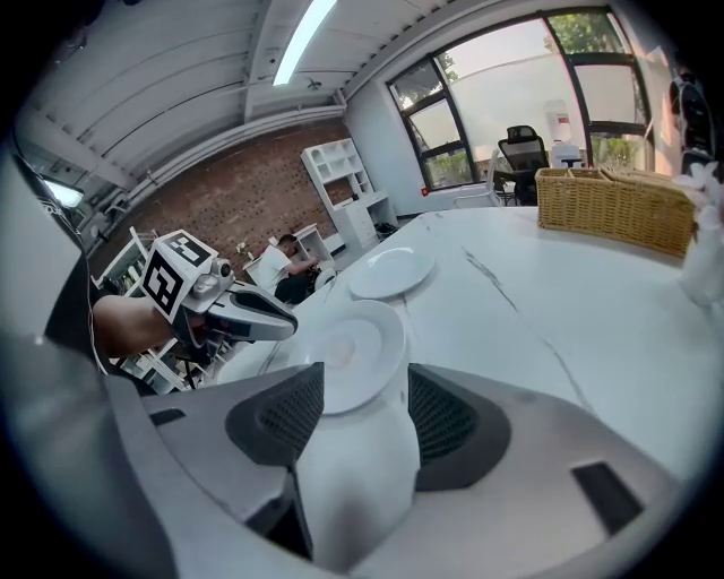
Operator: Tell me how far it is between pixel (x=345, y=366) and pixel (x=265, y=162). Report lengths in m. A rough figure will do.
Robot: 3.4
Operator: how far away is pixel (x=265, y=162) from the camera in this shot
Report lengths in m. A rough figure will do.
Robot: 2.3
Operator: Checking: how far is pixel (x=369, y=186) from my camera right now in m? A rough figure will do.
Robot: 3.3
Operator: Estimate how far from the lens pixel (x=345, y=366) is. Report lengths in m. A rough figure will do.
Robot: 0.2
Operator: Find the difference in distance from the camera, pixel (x=406, y=190) versus pixel (x=453, y=396). Report lengths in m. A rough figure will do.
Robot: 3.0
Operator: Distance, pixel (x=406, y=190) to pixel (x=453, y=396) in m? A rough figure will do.
Robot: 3.6
Operator: Estimate the camera's range to pixel (x=459, y=189). Report lengths in m. A rough figure will do.
Robot: 2.3
Operator: For the log: distance between pixel (x=459, y=189) and pixel (x=479, y=166) in m? A rough figure will do.
Robot: 0.5
